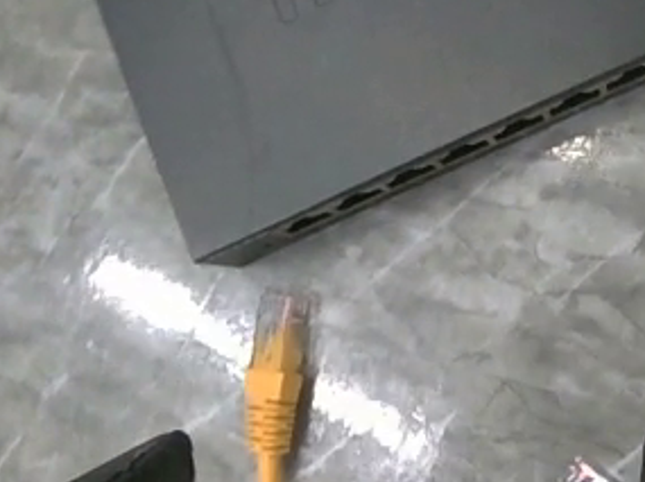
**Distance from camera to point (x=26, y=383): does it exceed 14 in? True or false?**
false

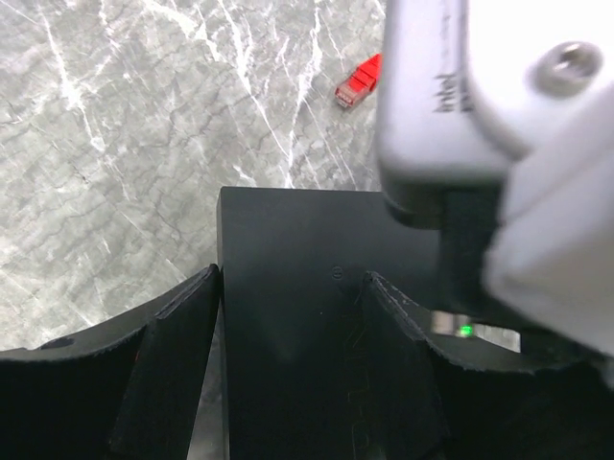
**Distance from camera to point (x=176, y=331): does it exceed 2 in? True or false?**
true

